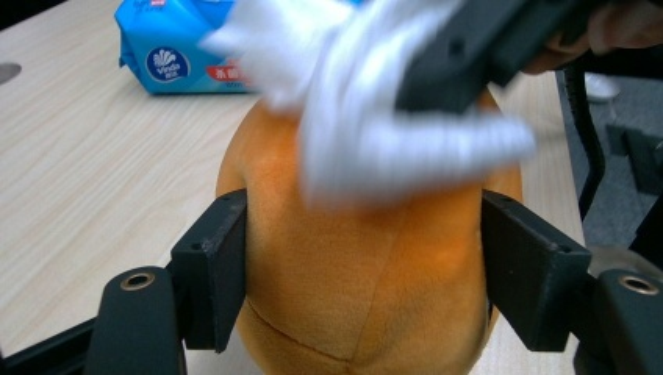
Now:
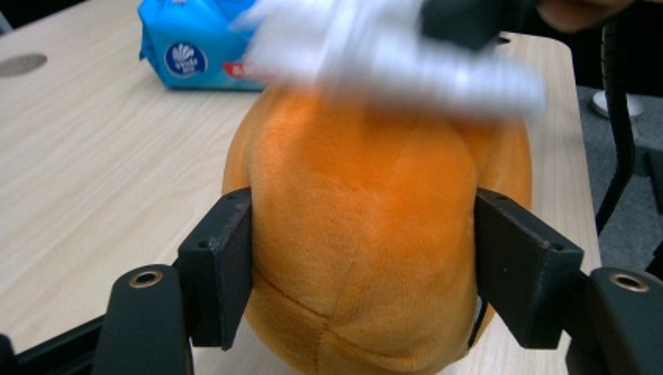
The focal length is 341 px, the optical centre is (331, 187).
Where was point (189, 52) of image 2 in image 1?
[171, 57]
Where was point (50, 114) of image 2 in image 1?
[30, 127]
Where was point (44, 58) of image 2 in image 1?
[18, 67]
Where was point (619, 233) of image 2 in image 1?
[602, 212]
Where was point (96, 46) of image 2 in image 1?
[72, 52]
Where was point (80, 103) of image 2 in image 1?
[60, 114]
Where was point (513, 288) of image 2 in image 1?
on the gripper
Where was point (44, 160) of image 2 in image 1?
[27, 174]
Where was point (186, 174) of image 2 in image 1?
[176, 182]
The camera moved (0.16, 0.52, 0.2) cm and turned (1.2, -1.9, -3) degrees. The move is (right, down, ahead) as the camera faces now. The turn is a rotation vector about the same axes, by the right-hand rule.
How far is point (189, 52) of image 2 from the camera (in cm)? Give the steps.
Match in image 1: (171, 57)
Lens distortion: small
Corrected for the turn = (171, 57) rotated by (-1.2, 1.9, 3) degrees = (192, 59)
Disparity in y = 59 - 52 = 7 px, too small to triangulate
Depth ≈ 27.2 cm
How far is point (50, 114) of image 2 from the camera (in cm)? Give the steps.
Match in image 1: (30, 127)
Lens distortion: small
Corrected for the turn = (30, 127) rotated by (-1.2, 1.9, 3) degrees = (54, 121)
Disparity in y = 121 - 114 = 7 px, too small to triangulate
Depth ≈ 28.3 cm
